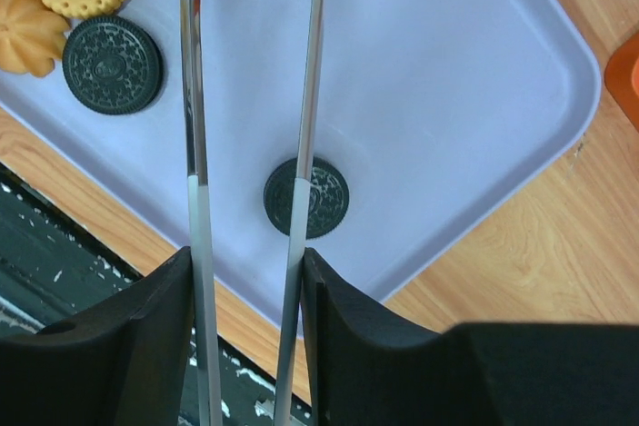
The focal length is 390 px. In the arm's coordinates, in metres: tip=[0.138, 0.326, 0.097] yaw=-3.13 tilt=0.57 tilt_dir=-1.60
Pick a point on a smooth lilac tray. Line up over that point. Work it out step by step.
Smooth lilac tray: pixel (462, 72)
Spot straight below the gripper: (251, 200)
Offset right in the image ≈ 0.111 m
Offset up in the image ≈ 0.070 m
Image right, in the arm's axes = (cos(yaw), sin(yaw)) = (cos(-3.13), sin(-3.13)) = (-1.000, -0.012)
Image up, in the arm's axes = (-sin(yaw), cos(yaw)) = (0.012, -1.000)
Move = offset right × image right + offset up × image up = 0.111 × (-1.000, -0.012) + 0.070 × (0.012, -1.000) = (-0.110, -0.071) m
New position = tip + move = (0.138, 0.326) + (-0.110, -0.071) = (0.028, 0.255) m
Distance to move = √((-0.110)² + (-0.071)²) = 0.131 m
Lined up before the move (within 0.02 m)? 0.131 ≥ 0.02, so no
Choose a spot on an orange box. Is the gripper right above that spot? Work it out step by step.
Orange box: pixel (630, 63)
Spot straight below the gripper: (251, 200)
Offset right in the image ≈ 0.191 m
Offset up in the image ≈ 0.073 m
Image right, in the arm's axes = (cos(yaw), sin(yaw)) = (cos(-3.13), sin(-3.13)) = (-1.000, -0.012)
Image up, in the arm's axes = (-sin(yaw), cos(yaw)) = (0.012, -1.000)
Move = offset right × image right + offset up × image up = 0.191 × (-1.000, -0.012) + 0.073 × (0.012, -1.000) = (-0.190, -0.075) m
New position = tip + move = (0.138, 0.326) + (-0.190, -0.075) = (-0.052, 0.251) m
Distance to move = √((-0.190)² + (-0.075)²) = 0.204 m
Lined up (within 0.02 m)? 0.204 ≥ 0.02, so no
